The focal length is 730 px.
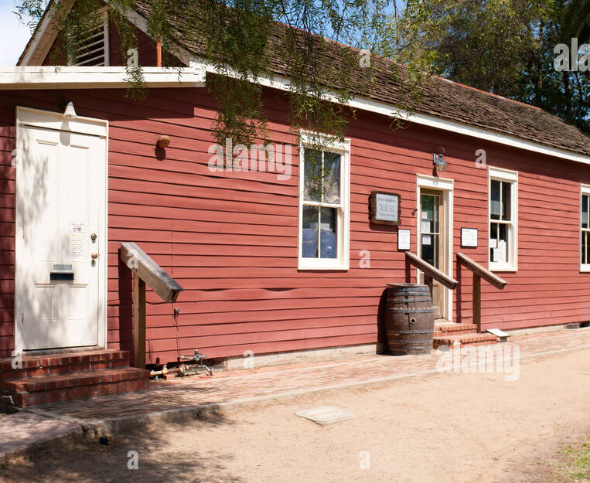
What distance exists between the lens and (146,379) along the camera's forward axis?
7.75 meters

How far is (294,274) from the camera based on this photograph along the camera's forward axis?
1018 cm

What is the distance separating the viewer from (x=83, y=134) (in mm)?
7744

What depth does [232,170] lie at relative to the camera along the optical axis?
9.37 meters

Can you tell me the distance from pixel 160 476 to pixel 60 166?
3.69m

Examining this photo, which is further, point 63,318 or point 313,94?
point 63,318

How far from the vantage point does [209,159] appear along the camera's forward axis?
9.08 metres

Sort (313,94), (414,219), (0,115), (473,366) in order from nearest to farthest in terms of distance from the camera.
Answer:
(313,94), (0,115), (473,366), (414,219)

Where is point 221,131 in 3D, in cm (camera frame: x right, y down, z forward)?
(-59, -88, 577)

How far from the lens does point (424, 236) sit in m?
12.7

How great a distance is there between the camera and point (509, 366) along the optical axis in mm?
10491

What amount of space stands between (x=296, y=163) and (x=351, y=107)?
3.56 feet

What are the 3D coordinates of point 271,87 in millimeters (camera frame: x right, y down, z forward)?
(-312, -1995, 9361)

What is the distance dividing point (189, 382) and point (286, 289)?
87.3 inches

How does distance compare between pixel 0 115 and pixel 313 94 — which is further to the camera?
pixel 0 115

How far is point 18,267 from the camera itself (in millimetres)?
7192

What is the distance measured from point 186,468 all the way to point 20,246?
3088 millimetres

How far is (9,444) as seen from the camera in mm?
5402

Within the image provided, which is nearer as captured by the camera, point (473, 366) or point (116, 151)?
point (116, 151)

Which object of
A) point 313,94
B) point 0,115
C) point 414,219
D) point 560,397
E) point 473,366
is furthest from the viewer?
point 414,219

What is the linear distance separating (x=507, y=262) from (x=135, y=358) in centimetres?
880

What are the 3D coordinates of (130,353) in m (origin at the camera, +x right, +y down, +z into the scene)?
(-1.83, 1.24, 8.09)

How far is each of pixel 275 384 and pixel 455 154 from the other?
648 cm
